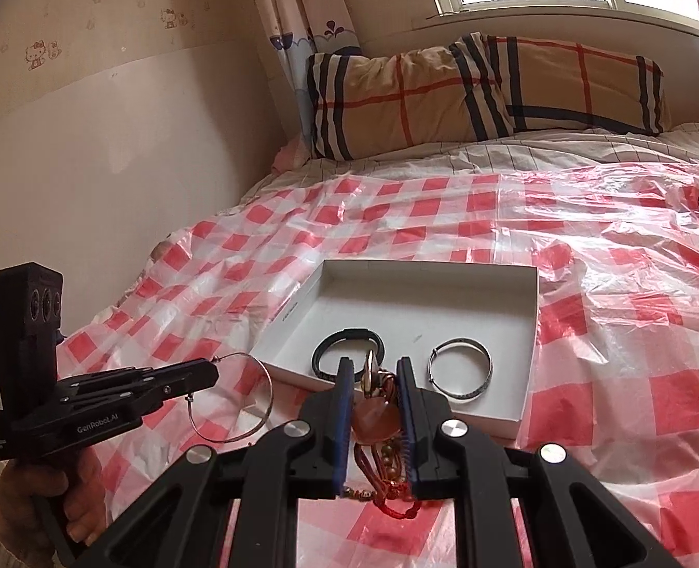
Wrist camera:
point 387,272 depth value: 41.0 cm
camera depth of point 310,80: 91.6 cm
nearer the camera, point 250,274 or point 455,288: point 455,288
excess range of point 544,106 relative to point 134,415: 54.3 cm
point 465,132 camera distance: 78.8 cm
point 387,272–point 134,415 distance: 33.4 cm
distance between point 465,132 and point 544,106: 25.5 cm
